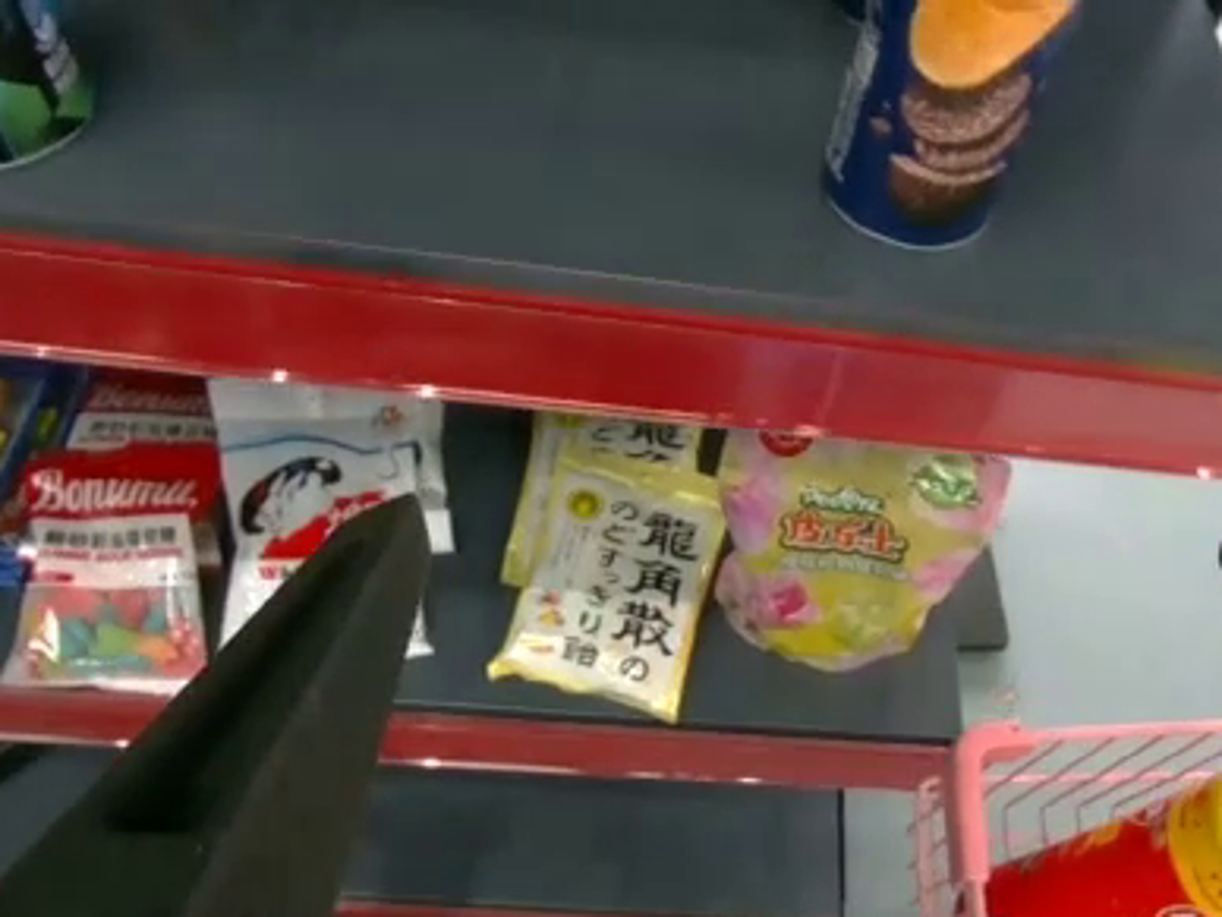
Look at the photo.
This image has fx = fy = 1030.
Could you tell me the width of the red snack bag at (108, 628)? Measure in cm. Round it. It measures about 11 centimeters.
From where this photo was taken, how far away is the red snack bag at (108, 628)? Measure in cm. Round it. 68 centimeters or so.
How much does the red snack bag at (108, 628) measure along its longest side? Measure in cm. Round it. 16 centimeters or so.
